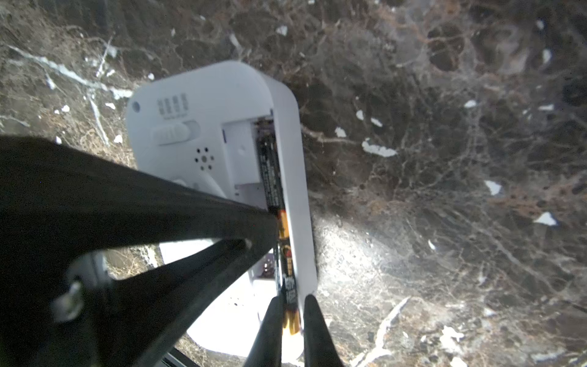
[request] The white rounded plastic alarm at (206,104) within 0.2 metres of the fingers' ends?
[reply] Yes.
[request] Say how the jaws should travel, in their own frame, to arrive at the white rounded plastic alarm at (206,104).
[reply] Left by 34 millimetres, then up by 79 millimetres, then forward by 24 millimetres.
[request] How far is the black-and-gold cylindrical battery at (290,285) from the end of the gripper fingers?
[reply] ~8 millimetres.
